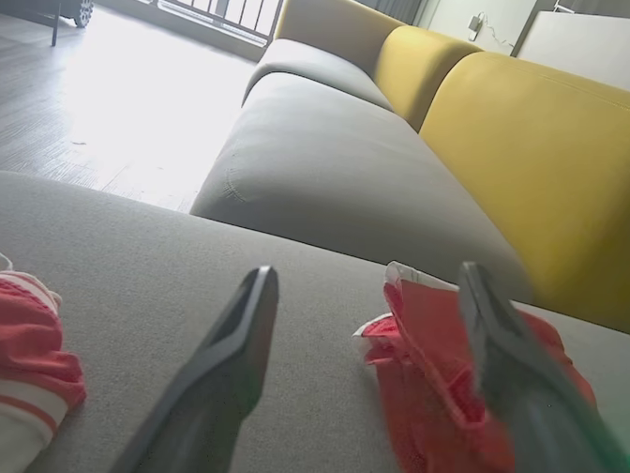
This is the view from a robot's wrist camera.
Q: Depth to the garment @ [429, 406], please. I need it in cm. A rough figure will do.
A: 30 centimeters.
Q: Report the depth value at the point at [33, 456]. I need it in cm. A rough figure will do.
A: 23 centimeters.
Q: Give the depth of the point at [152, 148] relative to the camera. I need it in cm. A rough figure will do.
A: 152 centimeters.
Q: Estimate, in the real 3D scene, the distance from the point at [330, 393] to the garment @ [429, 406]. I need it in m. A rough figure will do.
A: 0.07 meters.
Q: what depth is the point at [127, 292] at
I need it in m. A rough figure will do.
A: 0.35 meters.
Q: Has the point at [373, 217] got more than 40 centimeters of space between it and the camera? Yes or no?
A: Yes.
